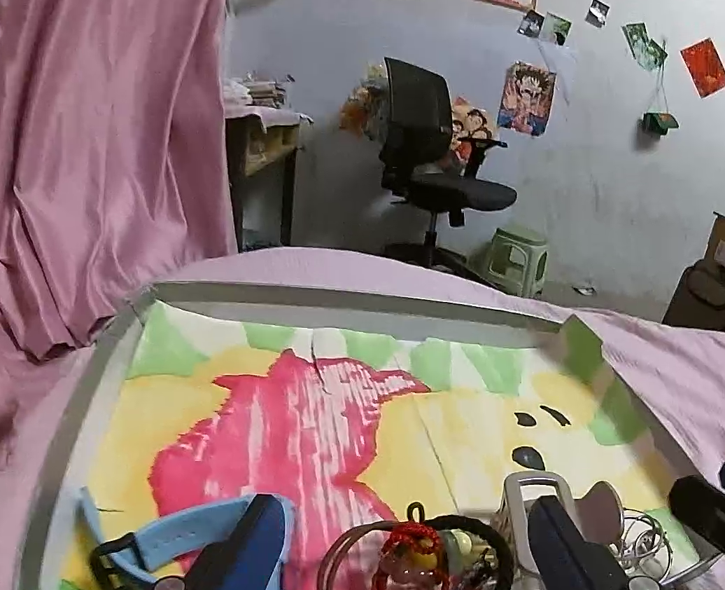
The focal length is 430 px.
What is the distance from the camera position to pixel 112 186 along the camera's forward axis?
67.6 centimetres

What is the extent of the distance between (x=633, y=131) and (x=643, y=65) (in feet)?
1.328

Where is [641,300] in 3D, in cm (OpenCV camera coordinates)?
(167.8, -4.7, 224.0)

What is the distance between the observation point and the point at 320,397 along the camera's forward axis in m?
0.248

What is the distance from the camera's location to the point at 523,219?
208.3 centimetres

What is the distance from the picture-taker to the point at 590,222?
208.0cm

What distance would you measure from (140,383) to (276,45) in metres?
1.954

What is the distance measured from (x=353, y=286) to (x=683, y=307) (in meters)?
1.418

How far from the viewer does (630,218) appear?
6.754 ft

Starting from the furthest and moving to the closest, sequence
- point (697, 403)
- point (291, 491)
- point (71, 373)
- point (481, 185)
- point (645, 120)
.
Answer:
point (645, 120)
point (481, 185)
point (697, 403)
point (71, 373)
point (291, 491)

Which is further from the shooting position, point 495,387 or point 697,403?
point 697,403

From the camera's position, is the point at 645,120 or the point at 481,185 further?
the point at 645,120

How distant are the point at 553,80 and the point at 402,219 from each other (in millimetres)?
1059

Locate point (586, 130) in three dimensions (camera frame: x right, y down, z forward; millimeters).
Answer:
(1089, -902, 1889)

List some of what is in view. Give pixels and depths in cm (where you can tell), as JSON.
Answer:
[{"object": "silver clip", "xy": [526, 499]}, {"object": "red bead charm", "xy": [411, 576], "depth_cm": 14.2}, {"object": "office chair", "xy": [428, 162]}, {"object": "blue watch strap", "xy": [162, 544], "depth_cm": 12.5}, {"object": "green stool", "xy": [516, 256], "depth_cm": 190.9}, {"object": "grey tray", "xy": [344, 298], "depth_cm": 32.4}]

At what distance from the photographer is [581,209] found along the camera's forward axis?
80.79 inches

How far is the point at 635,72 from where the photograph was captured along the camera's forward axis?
5.693 feet

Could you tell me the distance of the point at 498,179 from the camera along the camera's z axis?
200.7 cm
